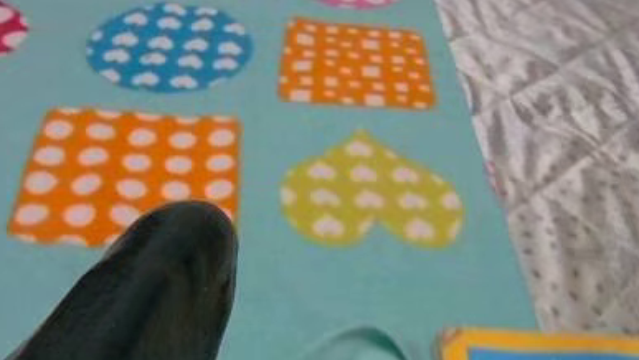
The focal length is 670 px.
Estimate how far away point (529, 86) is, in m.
0.629
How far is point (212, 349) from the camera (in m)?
0.094
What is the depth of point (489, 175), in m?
0.519
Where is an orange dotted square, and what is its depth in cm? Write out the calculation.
Location: (103, 167)
Opposite edges: (23, 174), (237, 186)
Apparent size = sqrt((237 - 23)^2 + (186 - 174)^2) = 214 px
True size: about 13.3 cm
Distance from the camera = focal length * true size / apparent size = 670 * 13.3 / 214 = 41.6 cm
